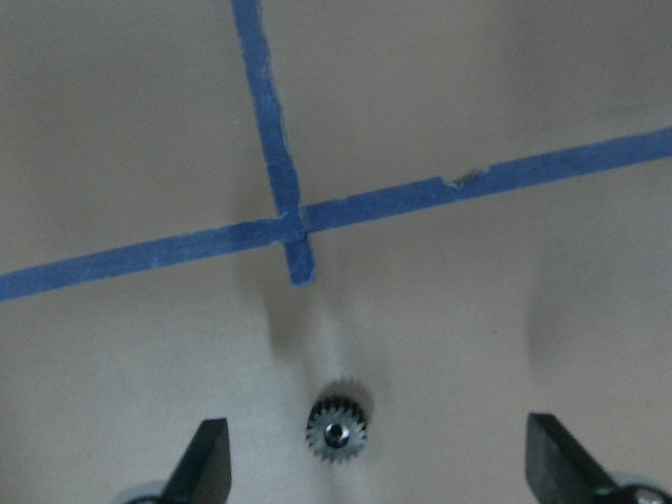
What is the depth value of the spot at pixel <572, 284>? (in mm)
176
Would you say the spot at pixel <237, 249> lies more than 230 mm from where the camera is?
No
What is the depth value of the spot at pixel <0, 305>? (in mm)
182
